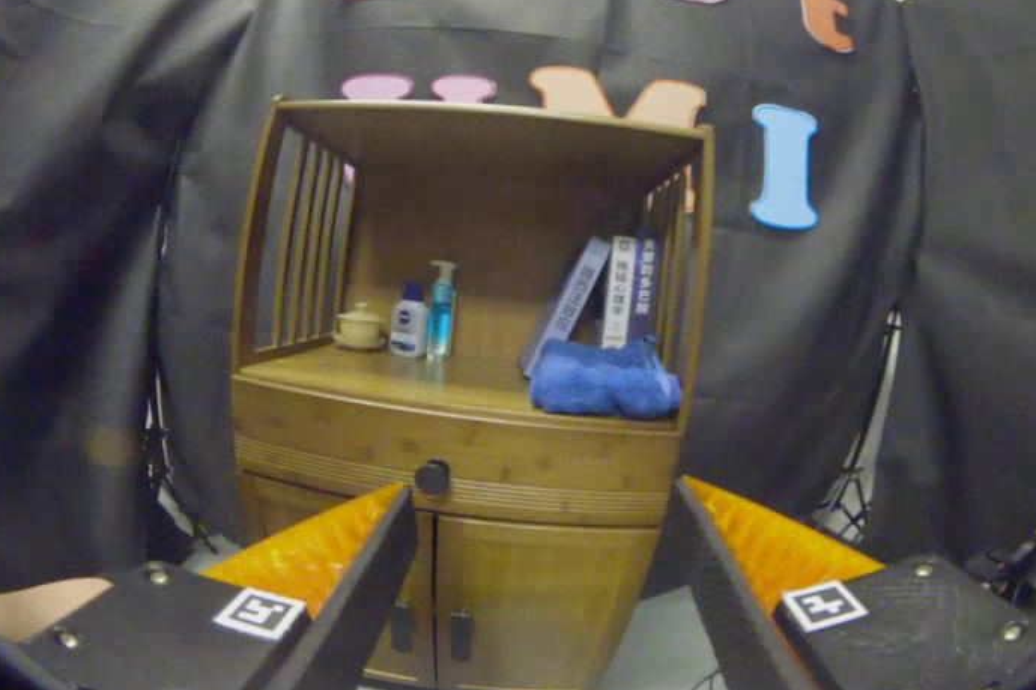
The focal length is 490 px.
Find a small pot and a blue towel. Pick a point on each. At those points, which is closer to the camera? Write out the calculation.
Small pot: pixel (358, 326), depth: about 78.9 cm
Blue towel: pixel (591, 379), depth: about 54.8 cm
Depths: 54.8 < 78.9
Answer: blue towel
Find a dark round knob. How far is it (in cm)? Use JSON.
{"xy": [432, 477], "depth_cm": 49.3}
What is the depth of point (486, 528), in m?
0.518
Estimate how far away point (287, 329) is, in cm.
74.0
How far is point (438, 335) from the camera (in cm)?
83.2
